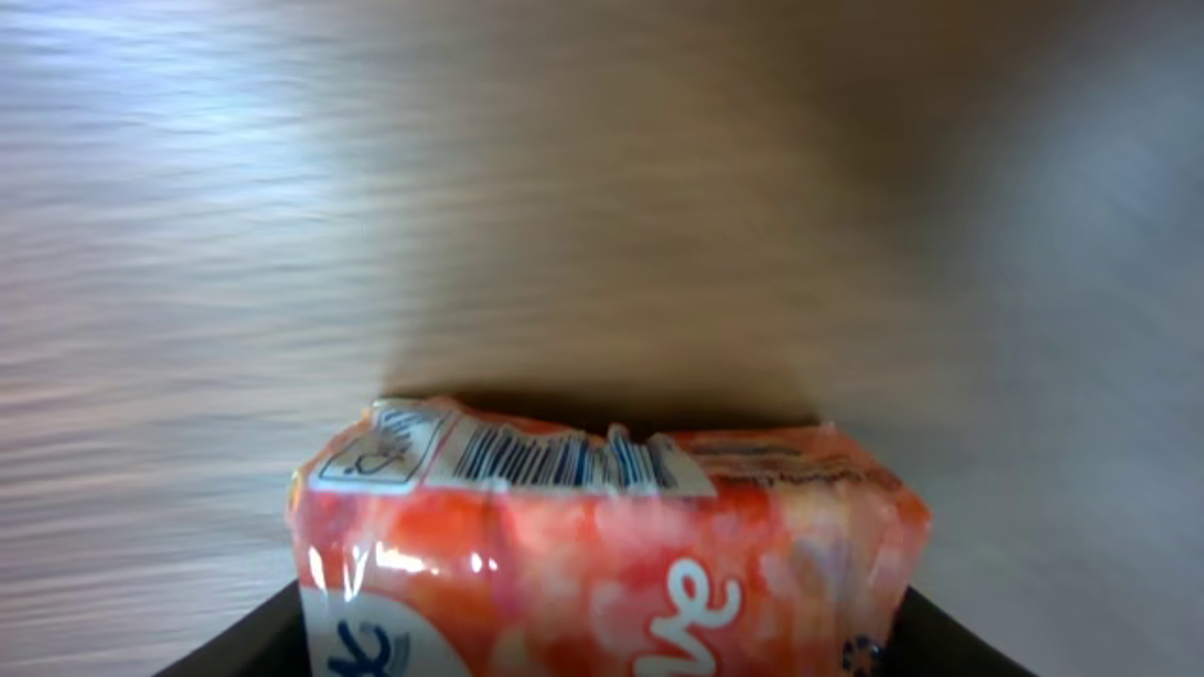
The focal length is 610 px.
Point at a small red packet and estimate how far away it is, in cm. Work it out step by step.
Location: (520, 546)
Edge pixels: (294, 537), (924, 537)
Span in the image = 924 - 294 = 630 px
True span ≈ 6.7 cm
Depth = focal length · true span / span in the image = 610 · 6.7 / 630 = 6.5 cm
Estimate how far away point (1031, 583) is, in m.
0.100
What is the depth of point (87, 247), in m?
0.081
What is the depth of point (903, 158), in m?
0.077
